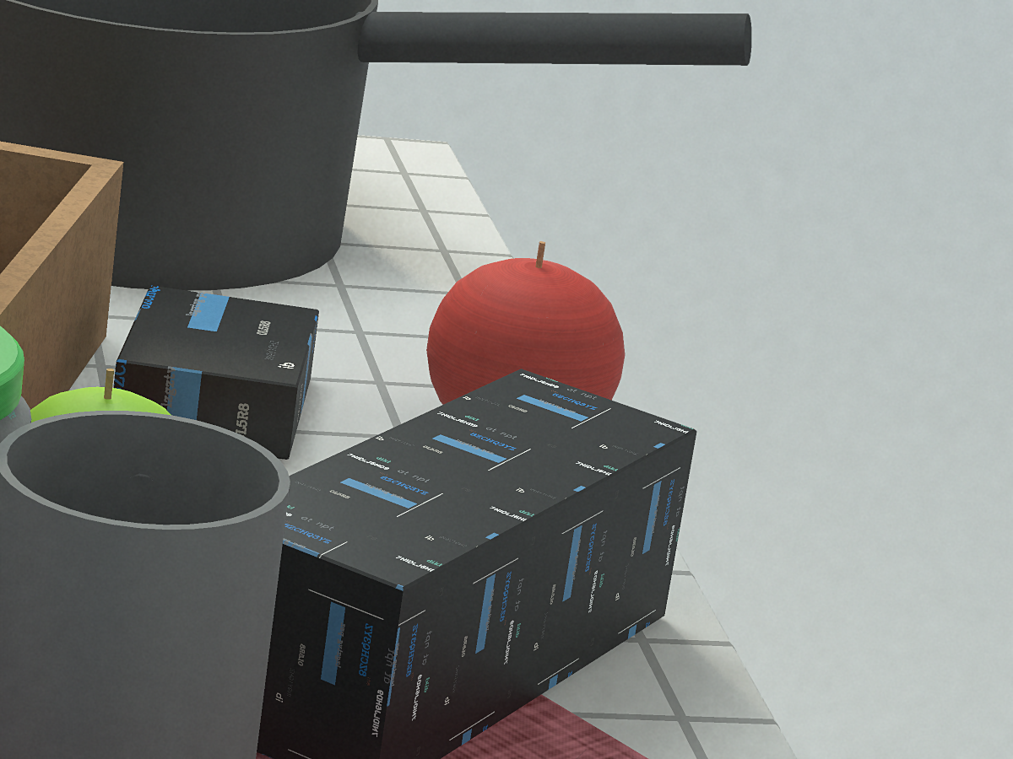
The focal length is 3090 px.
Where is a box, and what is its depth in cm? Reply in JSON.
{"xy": [222, 362], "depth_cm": 116.5}
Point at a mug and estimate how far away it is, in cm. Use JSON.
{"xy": [136, 594], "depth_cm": 81.9}
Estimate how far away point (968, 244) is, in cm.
368.4
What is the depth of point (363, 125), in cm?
379.3
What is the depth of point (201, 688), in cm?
83.8
